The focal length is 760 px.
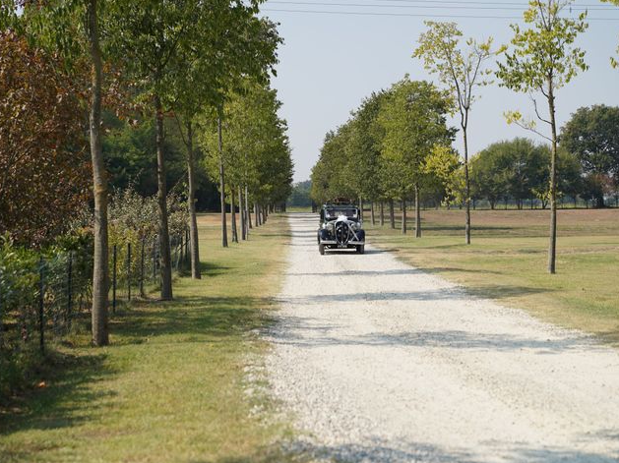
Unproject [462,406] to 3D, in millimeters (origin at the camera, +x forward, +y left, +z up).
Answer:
(7858, -1568, -1801)

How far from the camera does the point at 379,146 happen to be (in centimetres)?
5703

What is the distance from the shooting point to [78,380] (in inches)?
377

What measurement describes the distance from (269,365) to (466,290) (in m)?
10.3

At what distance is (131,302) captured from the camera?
1768 centimetres

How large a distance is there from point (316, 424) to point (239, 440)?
882mm

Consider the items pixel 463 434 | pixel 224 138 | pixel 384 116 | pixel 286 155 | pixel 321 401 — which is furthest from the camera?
pixel 286 155

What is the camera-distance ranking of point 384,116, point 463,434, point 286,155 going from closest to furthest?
point 463,434, point 384,116, point 286,155

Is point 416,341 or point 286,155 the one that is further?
point 286,155

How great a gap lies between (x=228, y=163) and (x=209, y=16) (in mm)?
26467

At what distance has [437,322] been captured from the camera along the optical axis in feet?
46.7

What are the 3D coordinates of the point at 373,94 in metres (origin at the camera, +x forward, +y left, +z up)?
(67.68, -5.67, 12.12)

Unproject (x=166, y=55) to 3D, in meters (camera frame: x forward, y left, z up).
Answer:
(18.13, 3.39, 4.18)

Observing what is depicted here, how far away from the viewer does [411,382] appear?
908 centimetres

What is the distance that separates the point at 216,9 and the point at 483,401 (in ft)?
41.6

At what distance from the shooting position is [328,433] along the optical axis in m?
6.89

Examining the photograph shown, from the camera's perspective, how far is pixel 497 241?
4596cm

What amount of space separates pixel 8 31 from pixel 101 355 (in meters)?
7.38

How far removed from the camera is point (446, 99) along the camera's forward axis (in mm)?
39126

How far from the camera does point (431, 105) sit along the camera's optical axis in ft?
163

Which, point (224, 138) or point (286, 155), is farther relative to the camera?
point (286, 155)

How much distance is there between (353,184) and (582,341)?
174 feet

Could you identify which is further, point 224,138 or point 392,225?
point 392,225
